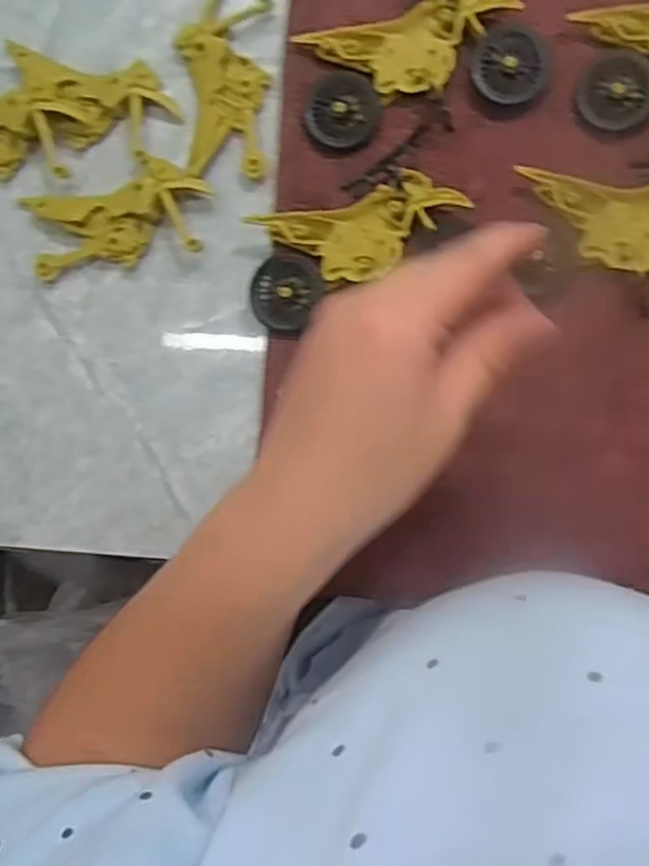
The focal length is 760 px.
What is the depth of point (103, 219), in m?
0.384
